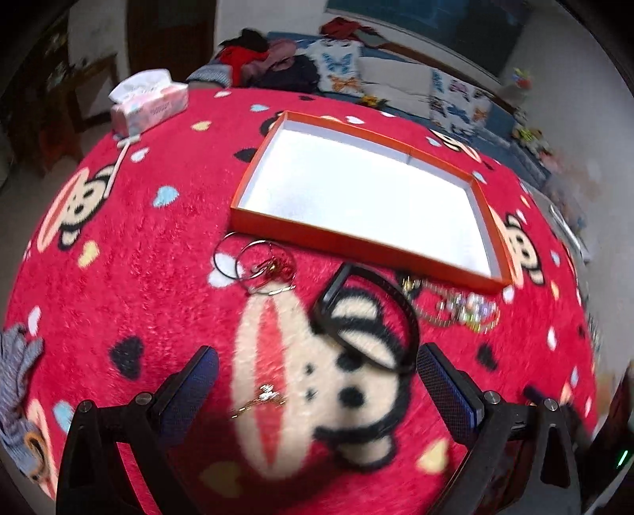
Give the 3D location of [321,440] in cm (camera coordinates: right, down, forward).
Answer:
(0.3, 11.1, 13.8)

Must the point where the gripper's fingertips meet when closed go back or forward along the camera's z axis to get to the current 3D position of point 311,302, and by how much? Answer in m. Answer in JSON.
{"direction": "forward", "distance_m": 0.055}

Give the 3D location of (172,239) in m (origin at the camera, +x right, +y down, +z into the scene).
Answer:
(-0.129, -0.032, 0.187)

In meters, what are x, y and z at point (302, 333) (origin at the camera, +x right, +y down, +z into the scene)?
(-0.011, 0.042, 0.173)

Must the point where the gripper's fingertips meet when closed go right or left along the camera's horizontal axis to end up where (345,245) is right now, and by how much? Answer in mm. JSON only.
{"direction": "right", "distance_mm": 23}

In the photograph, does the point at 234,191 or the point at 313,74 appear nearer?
the point at 234,191

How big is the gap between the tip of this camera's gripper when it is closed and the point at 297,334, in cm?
4.4

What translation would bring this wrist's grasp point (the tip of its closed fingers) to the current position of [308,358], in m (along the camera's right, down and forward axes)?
(-0.006, 0.023, 0.034)

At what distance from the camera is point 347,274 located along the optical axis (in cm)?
17.9

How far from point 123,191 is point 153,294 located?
156 millimetres

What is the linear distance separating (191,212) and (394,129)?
1.221 feet

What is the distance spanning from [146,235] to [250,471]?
0.214 meters

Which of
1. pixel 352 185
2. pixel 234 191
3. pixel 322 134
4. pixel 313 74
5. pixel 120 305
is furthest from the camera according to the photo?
pixel 313 74

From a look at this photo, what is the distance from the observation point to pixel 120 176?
0.705 ft

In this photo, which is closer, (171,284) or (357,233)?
(171,284)

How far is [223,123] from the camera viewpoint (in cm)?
29.2

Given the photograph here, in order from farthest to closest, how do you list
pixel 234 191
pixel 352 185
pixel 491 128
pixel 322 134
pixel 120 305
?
pixel 491 128, pixel 322 134, pixel 352 185, pixel 234 191, pixel 120 305

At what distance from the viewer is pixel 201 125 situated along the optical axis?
0.283 m

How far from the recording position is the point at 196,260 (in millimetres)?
184

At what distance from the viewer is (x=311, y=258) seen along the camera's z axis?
8.07 inches

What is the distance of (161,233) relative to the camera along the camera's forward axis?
0.624 feet

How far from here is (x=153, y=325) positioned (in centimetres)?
15.1

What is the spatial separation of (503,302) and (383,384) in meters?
0.195

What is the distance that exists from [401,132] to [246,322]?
1.370 feet

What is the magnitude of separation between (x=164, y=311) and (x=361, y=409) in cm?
16.3

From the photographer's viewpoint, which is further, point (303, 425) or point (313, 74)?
point (313, 74)

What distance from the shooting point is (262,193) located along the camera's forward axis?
227mm
